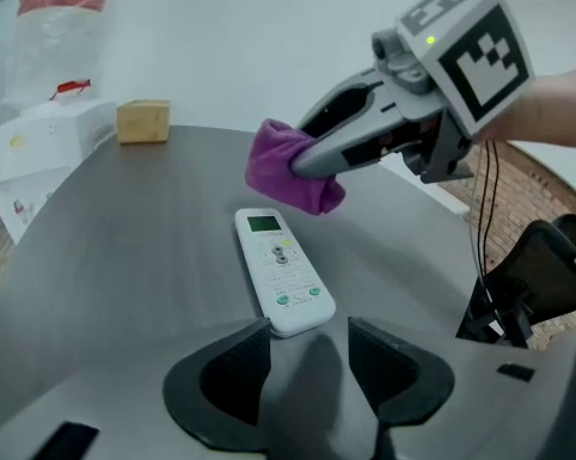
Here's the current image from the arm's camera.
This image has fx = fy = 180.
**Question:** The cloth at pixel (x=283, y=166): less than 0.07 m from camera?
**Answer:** Nope.

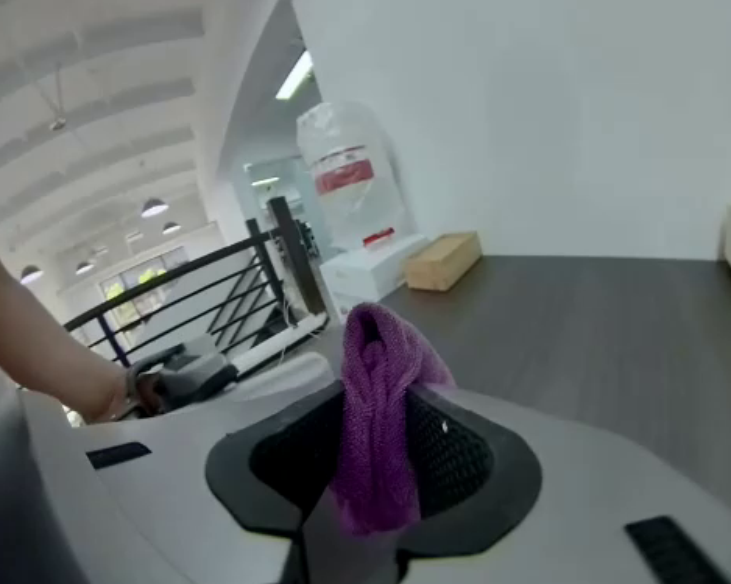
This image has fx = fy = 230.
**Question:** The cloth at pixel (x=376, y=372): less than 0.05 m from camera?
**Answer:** Nope.

